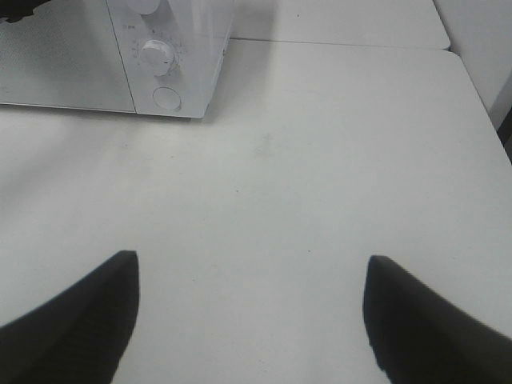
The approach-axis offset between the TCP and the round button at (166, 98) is 41.5 cm.
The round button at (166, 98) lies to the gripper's left.
